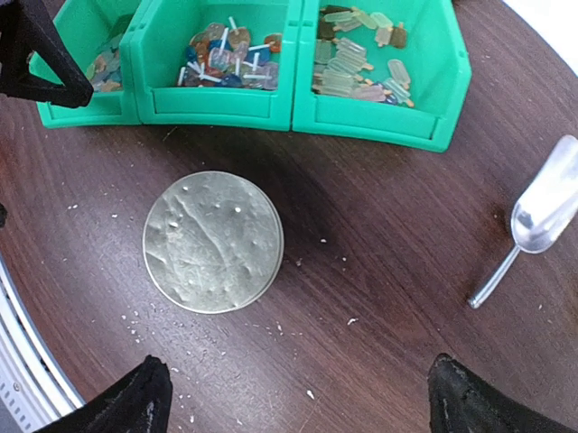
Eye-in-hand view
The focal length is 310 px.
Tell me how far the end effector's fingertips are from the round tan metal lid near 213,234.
10.0 centimetres.
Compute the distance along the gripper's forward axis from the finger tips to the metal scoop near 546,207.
11.8 centimetres or so.
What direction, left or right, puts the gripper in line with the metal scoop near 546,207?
Right, no doubt.
